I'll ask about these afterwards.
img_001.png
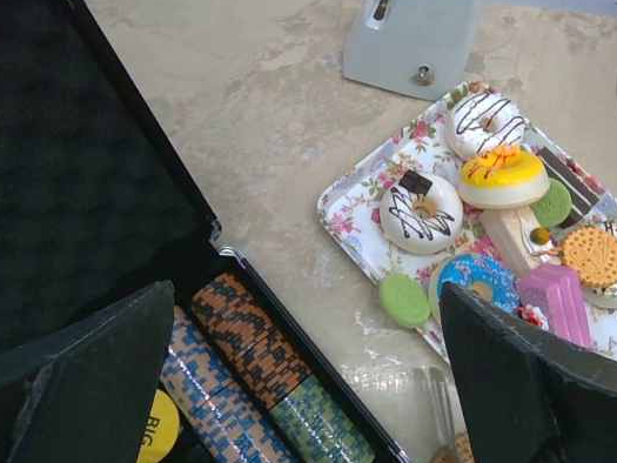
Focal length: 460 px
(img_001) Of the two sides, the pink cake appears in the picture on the right.
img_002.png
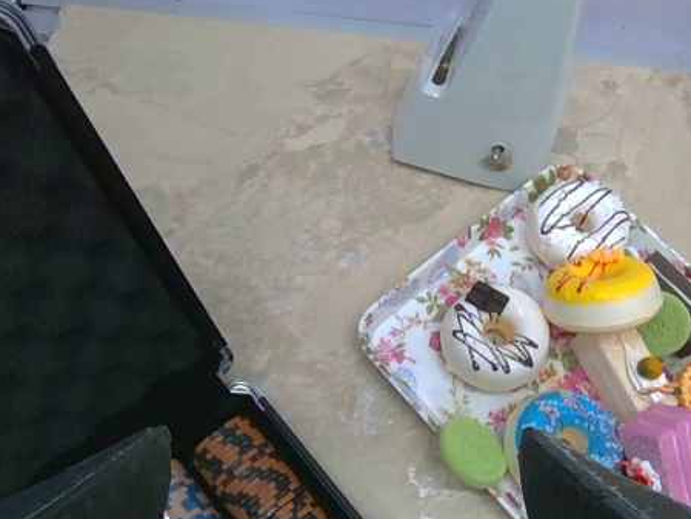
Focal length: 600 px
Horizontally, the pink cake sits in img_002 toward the right.
